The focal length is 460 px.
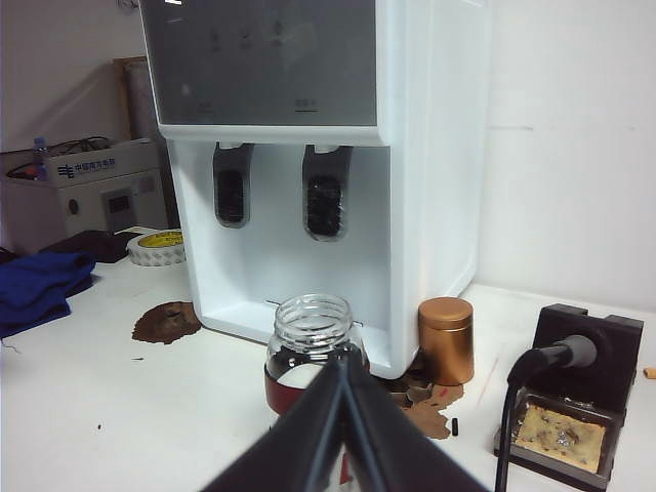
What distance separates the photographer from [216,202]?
44.5 centimetres

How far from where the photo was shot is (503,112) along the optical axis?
0.53 meters

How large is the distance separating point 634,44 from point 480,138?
0.538 ft

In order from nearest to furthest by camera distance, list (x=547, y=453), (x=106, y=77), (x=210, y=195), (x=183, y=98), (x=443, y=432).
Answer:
(x=547, y=453)
(x=443, y=432)
(x=183, y=98)
(x=210, y=195)
(x=106, y=77)

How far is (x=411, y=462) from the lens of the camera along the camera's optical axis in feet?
0.20

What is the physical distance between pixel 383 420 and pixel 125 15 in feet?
7.87

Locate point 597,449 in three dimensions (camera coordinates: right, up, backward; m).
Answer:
(0.183, -0.142, -0.325)

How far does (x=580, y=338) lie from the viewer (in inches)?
13.83

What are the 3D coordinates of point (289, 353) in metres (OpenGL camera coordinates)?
(-0.025, -0.061, -0.263)

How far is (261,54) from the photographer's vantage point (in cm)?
36.5

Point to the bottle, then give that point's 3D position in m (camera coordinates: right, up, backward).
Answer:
[311,344], at (-0.013, -0.056, -0.260)

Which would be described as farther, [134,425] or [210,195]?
[210,195]

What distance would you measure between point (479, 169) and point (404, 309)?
0.23 meters

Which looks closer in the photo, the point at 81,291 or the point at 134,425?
the point at 134,425

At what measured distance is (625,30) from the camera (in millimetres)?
449

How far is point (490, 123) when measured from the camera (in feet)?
1.76

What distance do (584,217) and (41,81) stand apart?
2125 millimetres

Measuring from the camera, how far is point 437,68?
37.4 cm
